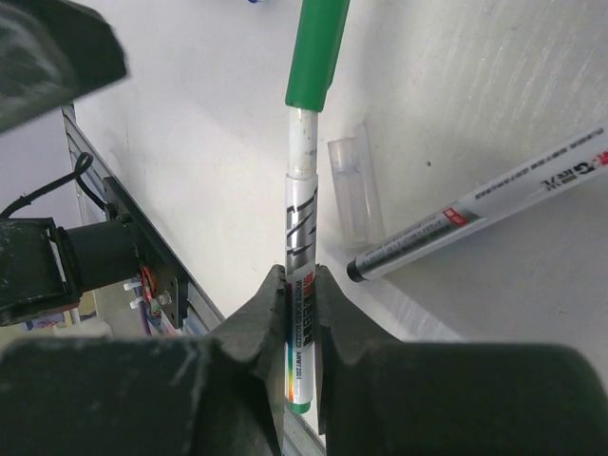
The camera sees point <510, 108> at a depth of 95 millimetres.
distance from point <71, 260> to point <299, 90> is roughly 307 millimetres
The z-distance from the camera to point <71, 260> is 319 millimetres.
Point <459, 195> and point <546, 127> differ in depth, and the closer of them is point <546, 127>.
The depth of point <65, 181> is 367 millimetres.
